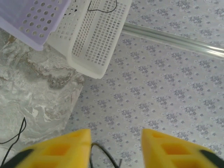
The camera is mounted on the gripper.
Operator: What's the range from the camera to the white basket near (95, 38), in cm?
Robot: approximately 51.3 centimeters
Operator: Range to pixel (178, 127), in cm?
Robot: approximately 59.8 centimeters
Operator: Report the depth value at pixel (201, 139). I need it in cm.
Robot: approximately 57.4 centimeters
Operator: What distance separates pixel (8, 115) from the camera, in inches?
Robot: approximately 12.3 inches
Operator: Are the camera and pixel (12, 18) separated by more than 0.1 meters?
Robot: yes
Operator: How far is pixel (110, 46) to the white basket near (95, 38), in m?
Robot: approximately 0.065 meters
